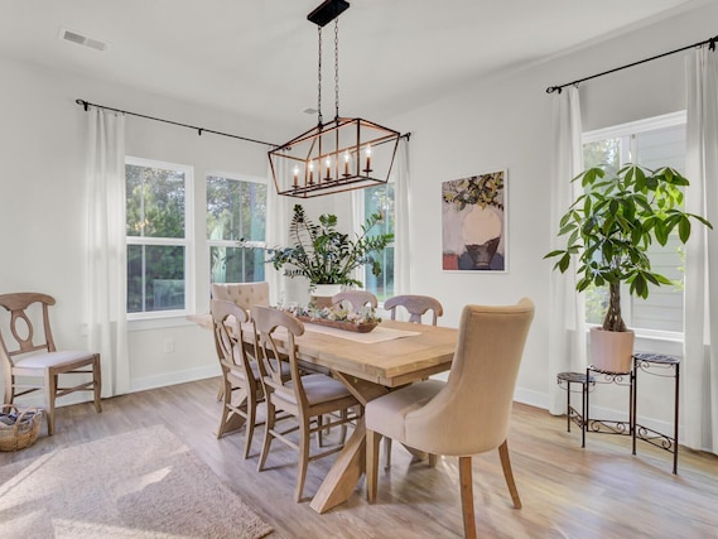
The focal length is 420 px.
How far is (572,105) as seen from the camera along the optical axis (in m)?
3.20

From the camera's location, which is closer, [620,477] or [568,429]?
[620,477]

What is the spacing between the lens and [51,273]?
144 inches

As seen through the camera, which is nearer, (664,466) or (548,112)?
(664,466)

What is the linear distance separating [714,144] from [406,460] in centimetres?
272

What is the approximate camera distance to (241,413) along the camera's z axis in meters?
2.74

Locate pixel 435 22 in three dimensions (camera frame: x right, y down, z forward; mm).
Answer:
(521, -1667, 2848)

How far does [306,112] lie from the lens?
4.61m

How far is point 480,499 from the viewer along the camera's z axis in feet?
7.18

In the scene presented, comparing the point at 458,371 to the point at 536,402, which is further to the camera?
the point at 536,402

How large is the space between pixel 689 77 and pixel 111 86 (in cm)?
456

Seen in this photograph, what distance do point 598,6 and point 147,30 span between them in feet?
9.90

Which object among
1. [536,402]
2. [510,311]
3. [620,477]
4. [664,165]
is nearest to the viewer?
[510,311]

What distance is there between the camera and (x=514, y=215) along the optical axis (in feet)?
11.9

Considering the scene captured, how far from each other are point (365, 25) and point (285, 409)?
8.35 feet

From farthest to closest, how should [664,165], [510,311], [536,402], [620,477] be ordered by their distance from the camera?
[536,402], [664,165], [620,477], [510,311]

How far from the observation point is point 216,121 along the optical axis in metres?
4.62

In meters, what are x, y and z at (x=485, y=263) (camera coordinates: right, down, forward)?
(1.15, -0.06, 3.82)

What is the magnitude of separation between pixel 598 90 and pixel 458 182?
1322 millimetres

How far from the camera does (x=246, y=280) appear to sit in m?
4.97

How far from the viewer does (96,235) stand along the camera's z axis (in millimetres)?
3797

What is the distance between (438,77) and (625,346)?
2.62 metres

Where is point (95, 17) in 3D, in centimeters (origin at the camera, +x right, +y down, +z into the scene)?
(-172, -165, 281)
